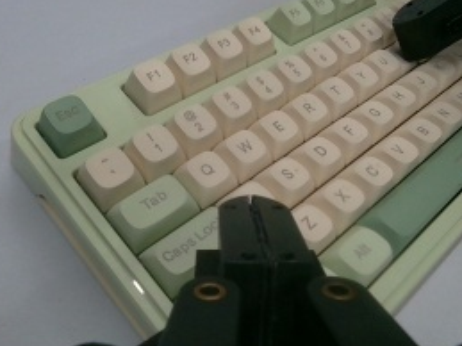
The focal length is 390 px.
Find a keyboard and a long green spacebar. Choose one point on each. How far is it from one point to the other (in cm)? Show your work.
Keyboard: pixel (282, 111), depth ≈ 16.3 cm
Long green spacebar: pixel (386, 229), depth ≈ 13.7 cm
Offset in the image plane ≈ 5.8 cm
Depth offset = 16.3 - 13.7 = 2.6 cm
Distance = √(offset in the image plane² + depth offset²) = √(5.8² + 2.6²) = 6.4 cm
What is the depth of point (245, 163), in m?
0.144
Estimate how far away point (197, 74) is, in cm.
16.0
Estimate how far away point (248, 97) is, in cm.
16.2
